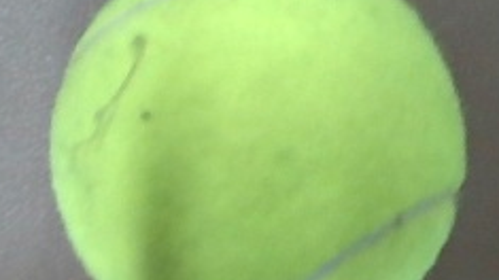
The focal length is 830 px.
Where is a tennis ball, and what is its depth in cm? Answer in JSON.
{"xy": [257, 158], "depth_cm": 11.5}
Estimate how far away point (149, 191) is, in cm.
11.7
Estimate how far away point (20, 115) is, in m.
0.158
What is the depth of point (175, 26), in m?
0.118
